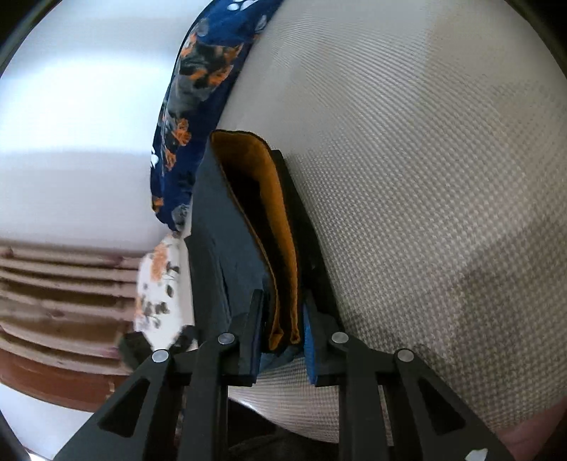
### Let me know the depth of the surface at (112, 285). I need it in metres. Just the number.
0.915

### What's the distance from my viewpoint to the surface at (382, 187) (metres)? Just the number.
0.099

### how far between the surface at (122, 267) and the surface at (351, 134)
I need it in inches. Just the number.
52.0

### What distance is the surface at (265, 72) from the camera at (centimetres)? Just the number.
23.8

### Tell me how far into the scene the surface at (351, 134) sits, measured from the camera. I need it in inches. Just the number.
4.6

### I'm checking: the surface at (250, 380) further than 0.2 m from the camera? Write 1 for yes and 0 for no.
0

